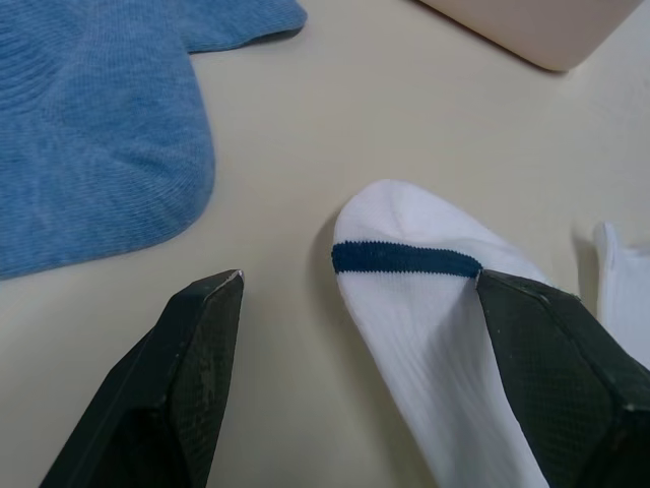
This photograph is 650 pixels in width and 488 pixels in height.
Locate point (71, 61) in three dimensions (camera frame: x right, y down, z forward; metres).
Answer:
(-0.073, -0.052, 0.114)

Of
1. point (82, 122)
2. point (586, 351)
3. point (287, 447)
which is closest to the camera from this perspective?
point (586, 351)

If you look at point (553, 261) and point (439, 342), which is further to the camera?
point (553, 261)

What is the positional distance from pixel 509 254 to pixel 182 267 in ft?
0.32

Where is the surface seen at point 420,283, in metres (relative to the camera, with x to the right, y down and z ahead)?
(0.024, 0.010, 0.100)

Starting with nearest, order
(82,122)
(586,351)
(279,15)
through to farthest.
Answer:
1. (586,351)
2. (82,122)
3. (279,15)

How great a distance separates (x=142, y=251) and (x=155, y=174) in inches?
0.82

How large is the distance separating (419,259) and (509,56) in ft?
0.66

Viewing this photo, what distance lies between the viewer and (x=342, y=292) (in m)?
0.10

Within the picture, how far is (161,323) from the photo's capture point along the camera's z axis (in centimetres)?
6.9

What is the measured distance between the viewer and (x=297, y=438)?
8.6 cm

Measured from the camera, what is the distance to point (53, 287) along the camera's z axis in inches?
3.60

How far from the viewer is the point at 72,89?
0.11m

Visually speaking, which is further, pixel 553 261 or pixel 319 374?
pixel 553 261

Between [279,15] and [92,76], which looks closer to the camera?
[92,76]

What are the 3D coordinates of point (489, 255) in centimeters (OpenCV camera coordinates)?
(4.8, 0.4, 11.7)

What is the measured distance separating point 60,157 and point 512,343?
0.376 ft

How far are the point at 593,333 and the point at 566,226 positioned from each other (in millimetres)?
104

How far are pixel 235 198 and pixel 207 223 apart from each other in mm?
12

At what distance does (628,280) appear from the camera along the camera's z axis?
0.452ft

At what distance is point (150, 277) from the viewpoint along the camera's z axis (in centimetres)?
9.9

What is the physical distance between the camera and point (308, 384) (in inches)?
3.65

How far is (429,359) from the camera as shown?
9.4 cm
